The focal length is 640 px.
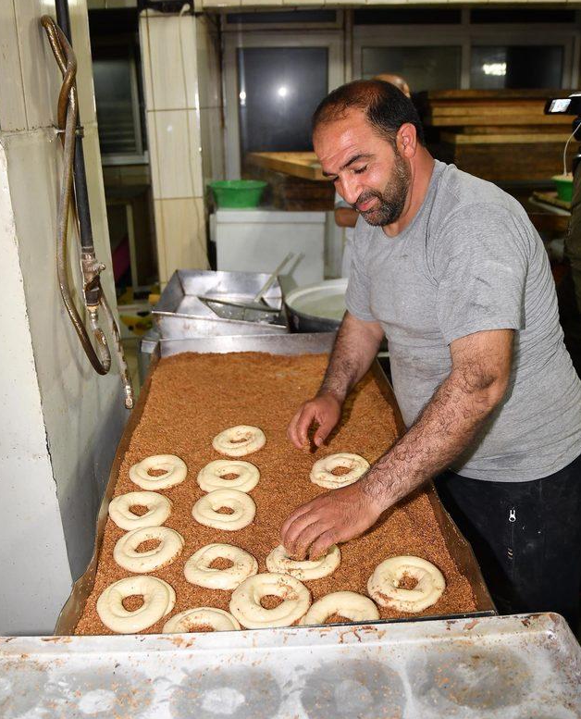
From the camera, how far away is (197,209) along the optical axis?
4213 mm

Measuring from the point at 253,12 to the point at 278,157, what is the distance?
0.96 meters

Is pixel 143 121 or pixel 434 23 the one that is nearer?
pixel 434 23

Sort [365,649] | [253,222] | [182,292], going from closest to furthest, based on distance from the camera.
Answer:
[365,649] < [182,292] < [253,222]

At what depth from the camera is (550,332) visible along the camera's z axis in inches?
67.4

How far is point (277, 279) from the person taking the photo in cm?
344

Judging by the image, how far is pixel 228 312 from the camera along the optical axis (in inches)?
127

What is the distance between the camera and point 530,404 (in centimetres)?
175

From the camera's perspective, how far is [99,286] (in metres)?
1.90

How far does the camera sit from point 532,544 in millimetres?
1917

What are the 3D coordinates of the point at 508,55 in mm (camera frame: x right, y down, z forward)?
(1649, -2303, 4876)

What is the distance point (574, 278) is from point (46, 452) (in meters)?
2.04

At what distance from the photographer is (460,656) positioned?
1.00 metres

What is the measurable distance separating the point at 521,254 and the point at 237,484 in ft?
3.14

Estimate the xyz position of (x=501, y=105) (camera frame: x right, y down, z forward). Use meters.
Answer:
(1.40, -1.68, 4.27)

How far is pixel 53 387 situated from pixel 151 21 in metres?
2.99

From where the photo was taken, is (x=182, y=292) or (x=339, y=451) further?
(x=182, y=292)

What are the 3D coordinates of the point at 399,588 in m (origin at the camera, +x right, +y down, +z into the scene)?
(0.23, 0.49, 1.38)

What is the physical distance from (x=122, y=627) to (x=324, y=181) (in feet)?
10.6

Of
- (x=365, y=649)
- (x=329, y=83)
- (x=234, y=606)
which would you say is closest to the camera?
(x=365, y=649)

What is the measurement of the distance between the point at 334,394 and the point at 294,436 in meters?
0.22

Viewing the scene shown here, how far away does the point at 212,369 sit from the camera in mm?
2633
